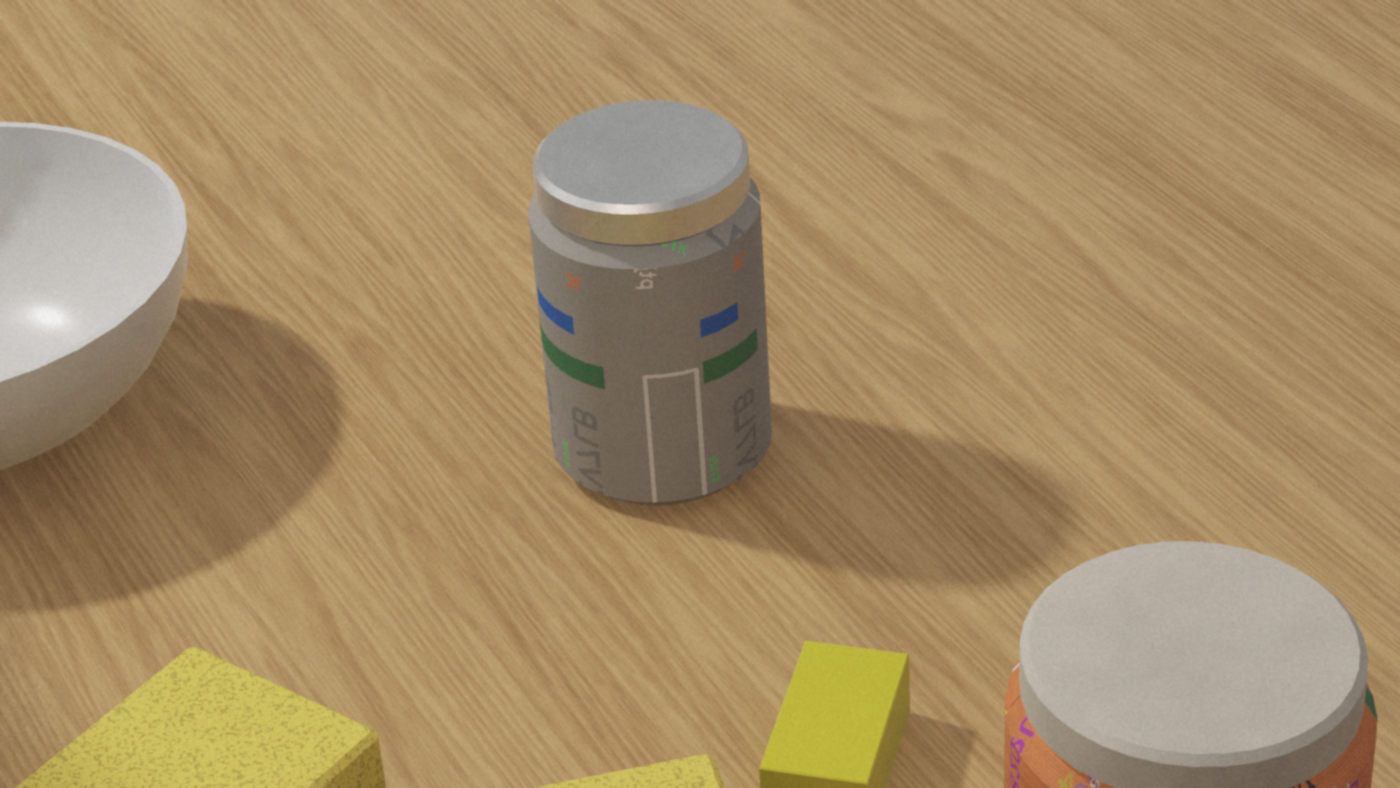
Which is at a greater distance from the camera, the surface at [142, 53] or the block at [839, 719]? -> surface at [142, 53]
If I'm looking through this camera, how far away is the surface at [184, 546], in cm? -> 95.0
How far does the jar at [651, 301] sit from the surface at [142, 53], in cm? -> 41.0
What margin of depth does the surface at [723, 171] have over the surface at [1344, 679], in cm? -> 23.9
